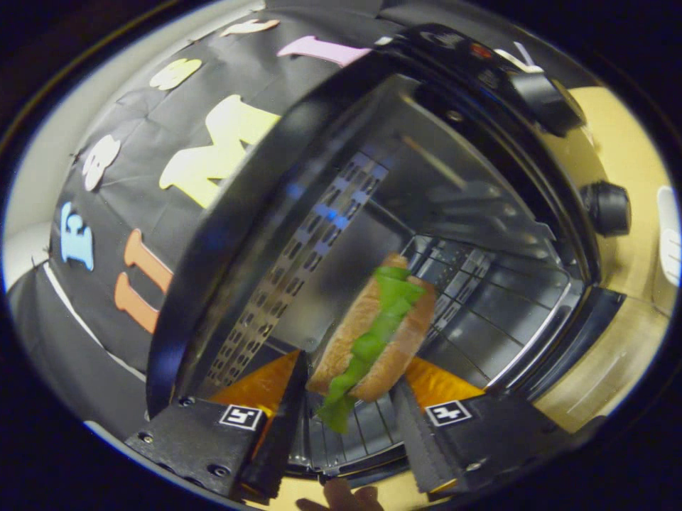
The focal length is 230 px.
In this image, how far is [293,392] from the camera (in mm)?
89

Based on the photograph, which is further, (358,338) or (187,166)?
(187,166)

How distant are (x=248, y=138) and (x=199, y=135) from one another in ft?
0.525

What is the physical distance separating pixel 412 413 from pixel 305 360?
86 millimetres

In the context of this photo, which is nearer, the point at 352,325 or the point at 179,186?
the point at 352,325

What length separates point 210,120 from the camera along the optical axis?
0.423 m

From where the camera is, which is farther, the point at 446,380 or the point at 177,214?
the point at 177,214

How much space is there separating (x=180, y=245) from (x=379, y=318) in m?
0.565

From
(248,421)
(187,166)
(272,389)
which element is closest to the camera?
(248,421)

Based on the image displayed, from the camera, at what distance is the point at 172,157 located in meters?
0.441

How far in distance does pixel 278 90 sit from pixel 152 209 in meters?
0.482

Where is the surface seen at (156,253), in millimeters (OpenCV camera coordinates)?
(-482, -11, 458)

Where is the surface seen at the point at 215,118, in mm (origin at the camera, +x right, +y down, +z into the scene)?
(-319, -407, 423)

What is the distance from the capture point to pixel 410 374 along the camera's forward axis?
98mm

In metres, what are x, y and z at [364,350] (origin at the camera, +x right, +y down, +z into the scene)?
(0.011, 0.048, 0.094)

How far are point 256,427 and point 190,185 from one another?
602 millimetres

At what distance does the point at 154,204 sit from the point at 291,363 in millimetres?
623

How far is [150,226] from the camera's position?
45.2 centimetres

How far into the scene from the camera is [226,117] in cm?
42.4

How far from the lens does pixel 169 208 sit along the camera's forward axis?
1.522ft

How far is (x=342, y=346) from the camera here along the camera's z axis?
0.098 metres

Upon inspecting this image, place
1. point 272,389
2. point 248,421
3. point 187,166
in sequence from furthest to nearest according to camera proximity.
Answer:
point 187,166, point 272,389, point 248,421

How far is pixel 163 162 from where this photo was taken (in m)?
0.440
